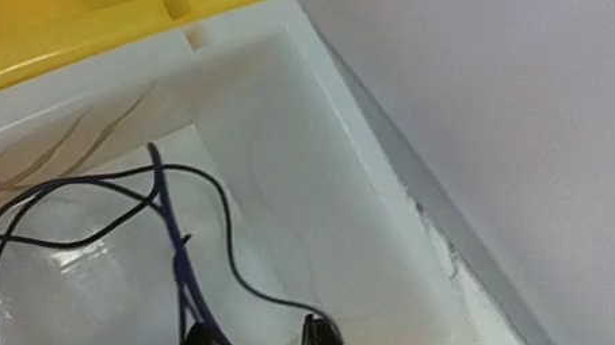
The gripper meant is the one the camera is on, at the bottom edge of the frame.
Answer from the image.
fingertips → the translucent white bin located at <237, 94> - 79 mm
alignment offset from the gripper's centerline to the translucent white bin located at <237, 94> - left by 6 mm and up by 25 mm
